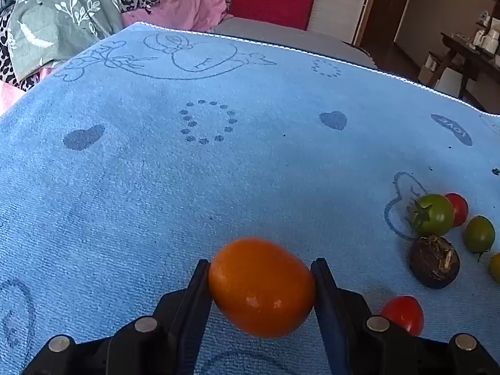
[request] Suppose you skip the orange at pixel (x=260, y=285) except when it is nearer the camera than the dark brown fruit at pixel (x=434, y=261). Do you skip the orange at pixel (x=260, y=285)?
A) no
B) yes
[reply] A
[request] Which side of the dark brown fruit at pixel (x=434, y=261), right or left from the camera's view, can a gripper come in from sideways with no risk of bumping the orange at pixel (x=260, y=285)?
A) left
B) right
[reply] B
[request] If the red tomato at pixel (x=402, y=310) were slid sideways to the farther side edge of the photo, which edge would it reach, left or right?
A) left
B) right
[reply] A
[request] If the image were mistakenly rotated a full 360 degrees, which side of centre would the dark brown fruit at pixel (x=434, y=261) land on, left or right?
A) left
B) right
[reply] B
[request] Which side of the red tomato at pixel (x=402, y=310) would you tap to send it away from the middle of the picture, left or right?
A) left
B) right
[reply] A
